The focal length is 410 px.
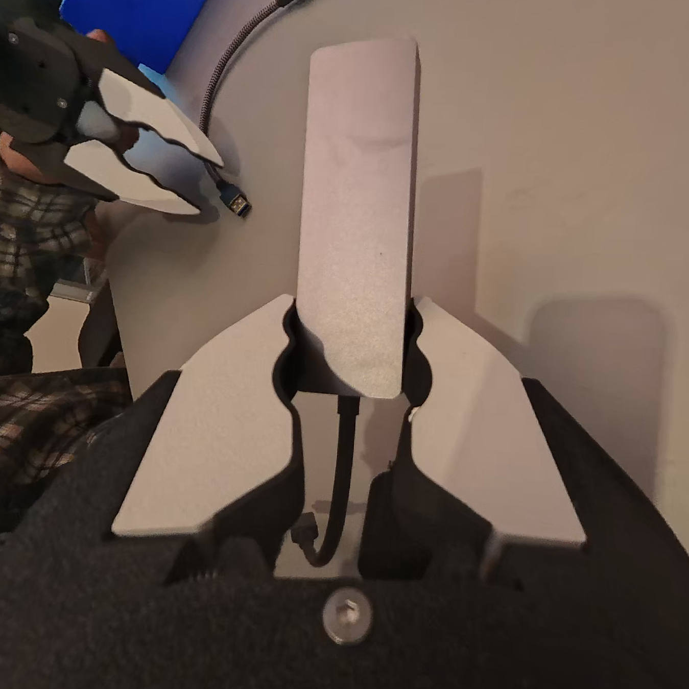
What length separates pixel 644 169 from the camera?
0.161 metres

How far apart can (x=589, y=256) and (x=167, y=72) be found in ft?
1.606

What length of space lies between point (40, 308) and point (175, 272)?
0.214m

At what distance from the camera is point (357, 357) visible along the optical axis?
112 millimetres

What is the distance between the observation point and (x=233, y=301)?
31.5 cm

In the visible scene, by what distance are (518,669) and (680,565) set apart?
32mm

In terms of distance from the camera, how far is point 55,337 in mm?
2161

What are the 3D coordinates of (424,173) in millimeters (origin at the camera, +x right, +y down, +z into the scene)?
(44, -97, 226)

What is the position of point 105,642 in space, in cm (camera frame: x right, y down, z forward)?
(-2.7, 3.3, 4.8)

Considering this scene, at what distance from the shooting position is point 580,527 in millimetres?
64

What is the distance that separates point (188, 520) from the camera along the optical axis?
65mm

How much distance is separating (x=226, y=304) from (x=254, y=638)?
291 millimetres

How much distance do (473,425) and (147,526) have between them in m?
0.059

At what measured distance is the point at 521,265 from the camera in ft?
0.612

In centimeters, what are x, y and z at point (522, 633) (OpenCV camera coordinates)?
(2.1, 3.3, 4.9)

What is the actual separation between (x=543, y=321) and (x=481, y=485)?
129mm

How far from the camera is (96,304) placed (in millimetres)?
598

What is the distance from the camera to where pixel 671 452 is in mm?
146
